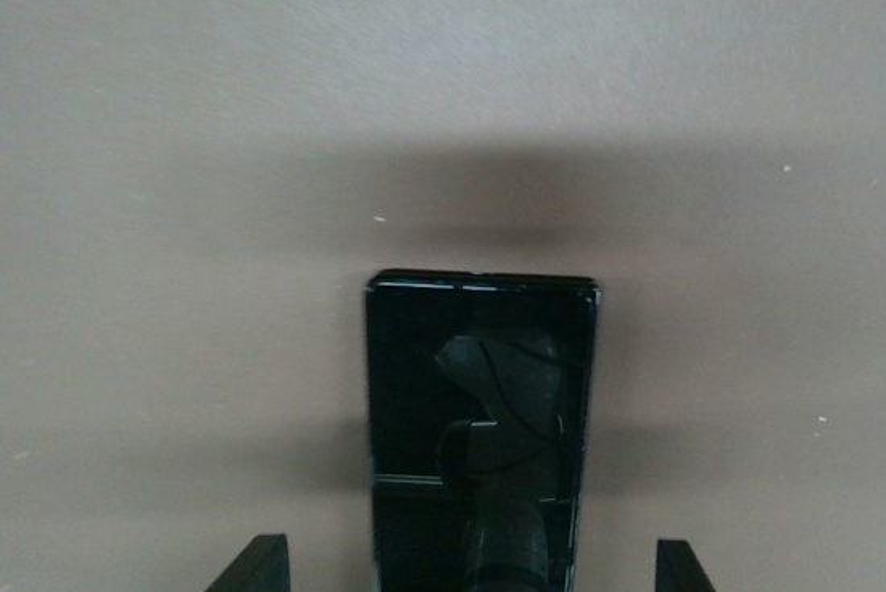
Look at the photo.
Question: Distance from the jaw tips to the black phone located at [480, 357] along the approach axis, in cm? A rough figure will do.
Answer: 3 cm

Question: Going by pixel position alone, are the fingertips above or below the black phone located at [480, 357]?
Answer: below

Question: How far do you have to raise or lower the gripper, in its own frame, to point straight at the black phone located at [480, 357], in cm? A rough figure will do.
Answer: up: 5 cm

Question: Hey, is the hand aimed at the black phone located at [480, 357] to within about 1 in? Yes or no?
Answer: no

